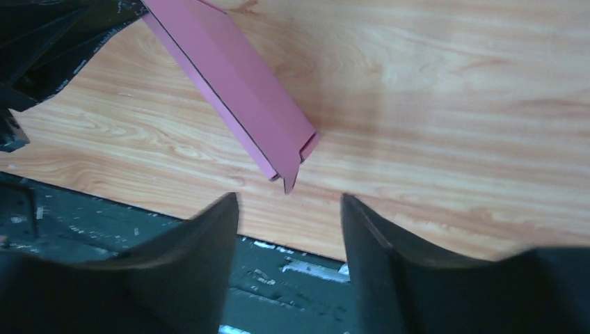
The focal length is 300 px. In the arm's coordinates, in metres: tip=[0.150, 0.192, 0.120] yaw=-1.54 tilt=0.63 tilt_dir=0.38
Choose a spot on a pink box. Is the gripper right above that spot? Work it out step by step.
Pink box: pixel (273, 151)
Where the gripper would land: (317, 150)
Offset right in the picture: about -0.011 m
Offset up in the picture: about 0.018 m
Picture right, in the arm's axes = (cos(yaw), sin(yaw)) = (cos(-1.54), sin(-1.54)) = (0.031, -1.000)
Picture up, in the arm's axes = (-sin(yaw), cos(yaw)) = (1.000, 0.031)
Move = offset right * picture right + offset up * picture up = -0.011 * (0.031, -1.000) + 0.018 * (1.000, 0.031) = (0.018, 0.012) m
New position = tip + move = (0.150, 0.192) + (0.018, 0.012) = (0.168, 0.204) m
Length of the move = sqrt(0.018^2 + 0.012^2) = 0.022 m
Lined up (within 0.02 m)? 0.022 >= 0.02, so no
